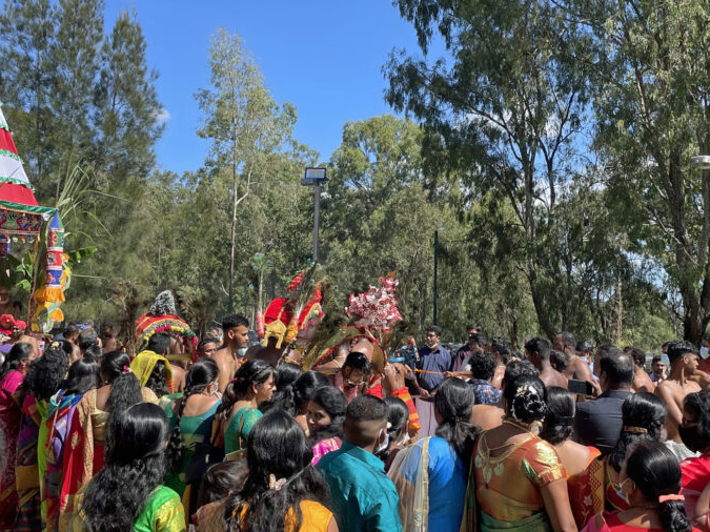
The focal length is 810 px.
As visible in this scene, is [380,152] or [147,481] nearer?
[147,481]

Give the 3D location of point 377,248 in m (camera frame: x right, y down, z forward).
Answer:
(1.21, -0.93, 44.08)

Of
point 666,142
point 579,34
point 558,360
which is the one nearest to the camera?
point 558,360

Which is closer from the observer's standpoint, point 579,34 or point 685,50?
point 685,50

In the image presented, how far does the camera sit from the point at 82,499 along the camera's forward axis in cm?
318

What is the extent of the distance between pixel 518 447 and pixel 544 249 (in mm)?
23872

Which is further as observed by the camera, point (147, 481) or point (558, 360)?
point (558, 360)

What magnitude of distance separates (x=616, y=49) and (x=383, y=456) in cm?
2088

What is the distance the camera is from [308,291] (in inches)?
366

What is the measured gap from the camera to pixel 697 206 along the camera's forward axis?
2225 cm

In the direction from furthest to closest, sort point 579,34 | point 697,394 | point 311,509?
point 579,34 > point 697,394 > point 311,509

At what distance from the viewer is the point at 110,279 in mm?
32420

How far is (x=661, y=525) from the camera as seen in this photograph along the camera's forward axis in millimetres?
2818

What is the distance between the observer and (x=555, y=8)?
24311 mm

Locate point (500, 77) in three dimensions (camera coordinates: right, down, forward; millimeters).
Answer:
(4699, -6094, 26302)

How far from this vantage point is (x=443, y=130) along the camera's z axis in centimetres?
2813

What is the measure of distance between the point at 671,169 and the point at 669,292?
5.08m

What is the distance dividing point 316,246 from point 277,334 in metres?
12.8

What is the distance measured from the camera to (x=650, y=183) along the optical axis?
21011mm

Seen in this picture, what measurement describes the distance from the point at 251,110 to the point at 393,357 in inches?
1271

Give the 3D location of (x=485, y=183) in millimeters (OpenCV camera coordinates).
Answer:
(4527, -2854, 28084)

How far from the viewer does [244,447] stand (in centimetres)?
451

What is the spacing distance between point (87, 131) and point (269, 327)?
1168 inches
